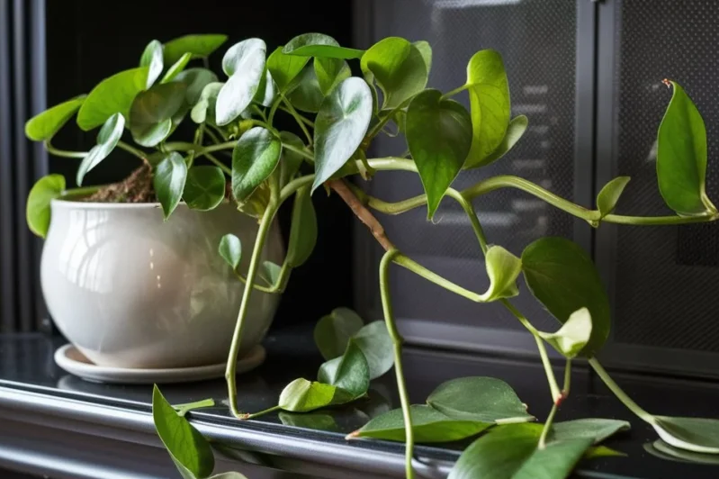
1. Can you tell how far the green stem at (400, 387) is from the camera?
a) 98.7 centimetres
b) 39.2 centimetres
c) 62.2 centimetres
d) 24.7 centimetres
a
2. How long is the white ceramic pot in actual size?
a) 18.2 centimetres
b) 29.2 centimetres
a
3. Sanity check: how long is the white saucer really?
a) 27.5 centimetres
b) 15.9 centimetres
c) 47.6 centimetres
b
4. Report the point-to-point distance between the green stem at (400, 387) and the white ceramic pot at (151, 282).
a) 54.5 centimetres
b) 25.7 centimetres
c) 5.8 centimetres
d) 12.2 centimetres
b
